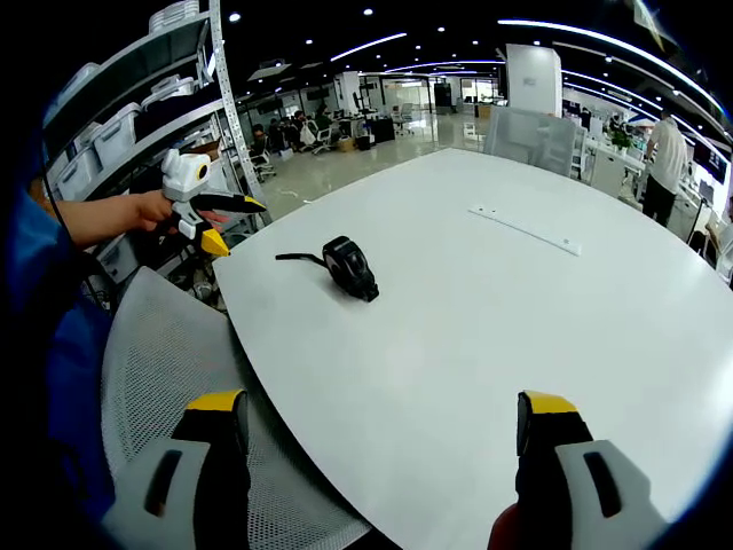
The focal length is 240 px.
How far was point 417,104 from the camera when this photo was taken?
510.4 cm

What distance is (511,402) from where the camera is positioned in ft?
0.761

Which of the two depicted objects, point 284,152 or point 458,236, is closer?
point 458,236

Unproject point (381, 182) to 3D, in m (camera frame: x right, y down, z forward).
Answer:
(0.020, -0.332, 0.777)

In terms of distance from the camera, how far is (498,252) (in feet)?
1.417

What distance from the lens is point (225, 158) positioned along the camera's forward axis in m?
1.219

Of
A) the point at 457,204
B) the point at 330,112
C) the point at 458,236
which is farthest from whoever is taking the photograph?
the point at 330,112

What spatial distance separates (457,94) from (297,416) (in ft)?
23.404

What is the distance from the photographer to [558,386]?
22.6 cm

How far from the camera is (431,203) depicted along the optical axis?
61.6 cm

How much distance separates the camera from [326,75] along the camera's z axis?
4.750 metres

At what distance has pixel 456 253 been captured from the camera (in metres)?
0.446

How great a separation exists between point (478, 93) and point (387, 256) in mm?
6695

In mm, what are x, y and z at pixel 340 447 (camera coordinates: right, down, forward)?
(-40, 189, 228)

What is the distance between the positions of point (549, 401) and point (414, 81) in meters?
7.077

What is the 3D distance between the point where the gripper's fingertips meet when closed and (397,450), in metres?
0.156

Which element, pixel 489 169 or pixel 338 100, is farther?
pixel 338 100

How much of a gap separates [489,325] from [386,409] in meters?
0.184

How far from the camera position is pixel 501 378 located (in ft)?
0.846

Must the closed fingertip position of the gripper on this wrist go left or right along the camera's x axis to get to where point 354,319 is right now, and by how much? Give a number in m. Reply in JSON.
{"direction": "left", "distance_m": 0.037}

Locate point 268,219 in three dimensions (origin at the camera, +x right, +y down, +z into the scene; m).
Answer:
(-0.534, -0.306, 1.101)

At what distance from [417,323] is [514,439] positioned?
210 mm

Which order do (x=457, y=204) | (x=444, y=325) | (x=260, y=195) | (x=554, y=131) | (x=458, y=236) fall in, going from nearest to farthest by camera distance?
1. (x=444, y=325)
2. (x=458, y=236)
3. (x=457, y=204)
4. (x=554, y=131)
5. (x=260, y=195)

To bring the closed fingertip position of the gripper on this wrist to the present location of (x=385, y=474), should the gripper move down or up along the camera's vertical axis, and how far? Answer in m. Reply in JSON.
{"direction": "down", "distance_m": 0.144}

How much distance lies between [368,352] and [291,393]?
0.393 ft

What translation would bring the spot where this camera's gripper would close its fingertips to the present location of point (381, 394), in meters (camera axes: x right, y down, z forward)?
(0.003, 0.076, 0.147)

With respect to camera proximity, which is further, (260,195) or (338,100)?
(338,100)
